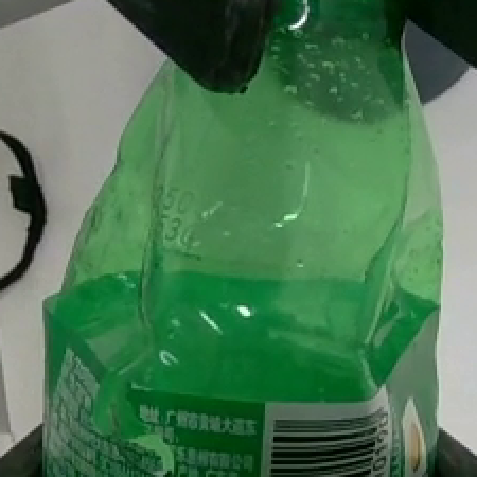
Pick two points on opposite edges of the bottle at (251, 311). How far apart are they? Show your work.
Real span ≈ 5.1 cm
Opposite edges: (47, 307), (435, 316)
Span in the image = √((435 − 47)² + (316 − 307)²) = 388 px
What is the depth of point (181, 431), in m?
0.092
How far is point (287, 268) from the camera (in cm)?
9.9
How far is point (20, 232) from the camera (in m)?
0.603
